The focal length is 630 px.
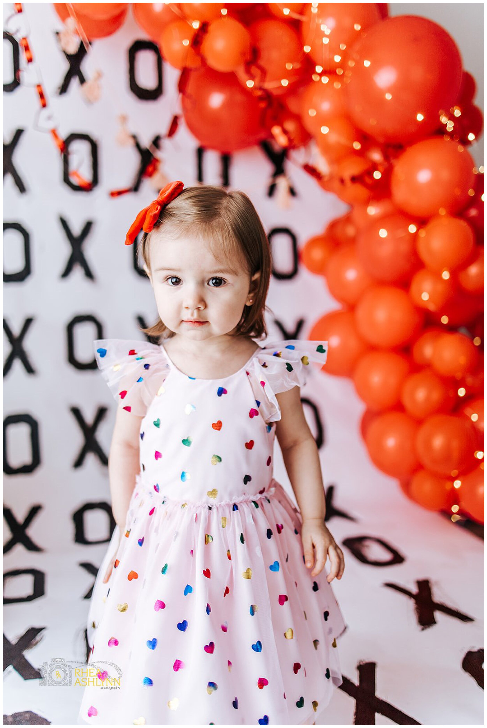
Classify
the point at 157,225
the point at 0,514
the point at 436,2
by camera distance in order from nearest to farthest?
the point at 157,225 → the point at 0,514 → the point at 436,2

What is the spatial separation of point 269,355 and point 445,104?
0.76 m

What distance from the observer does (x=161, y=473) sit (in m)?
1.02

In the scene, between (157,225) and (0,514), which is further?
(0,514)

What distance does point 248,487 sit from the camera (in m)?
1.02

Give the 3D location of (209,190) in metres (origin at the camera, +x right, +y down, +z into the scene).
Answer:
(-0.05, -0.28, 1.01)

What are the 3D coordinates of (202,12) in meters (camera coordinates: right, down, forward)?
(-0.09, -0.79, 1.43)

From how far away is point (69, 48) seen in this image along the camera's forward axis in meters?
1.61

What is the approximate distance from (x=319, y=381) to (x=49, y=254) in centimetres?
86

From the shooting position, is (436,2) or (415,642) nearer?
(415,642)

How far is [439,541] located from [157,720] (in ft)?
3.52

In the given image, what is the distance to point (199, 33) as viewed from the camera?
1.46 meters

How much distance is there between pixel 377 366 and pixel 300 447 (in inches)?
24.7

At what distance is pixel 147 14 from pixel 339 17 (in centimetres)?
46

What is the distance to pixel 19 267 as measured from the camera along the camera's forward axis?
1717 mm

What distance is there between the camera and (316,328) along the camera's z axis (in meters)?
1.83

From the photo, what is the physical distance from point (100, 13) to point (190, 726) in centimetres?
147

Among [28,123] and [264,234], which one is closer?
[264,234]

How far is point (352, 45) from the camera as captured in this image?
1.43m

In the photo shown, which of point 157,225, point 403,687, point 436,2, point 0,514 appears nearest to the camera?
point 157,225

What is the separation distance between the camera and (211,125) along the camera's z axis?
1.62 metres

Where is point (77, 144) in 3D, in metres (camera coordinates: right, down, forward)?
(-0.45, -0.59, 1.71)

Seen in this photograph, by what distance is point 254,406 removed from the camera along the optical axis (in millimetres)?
1011
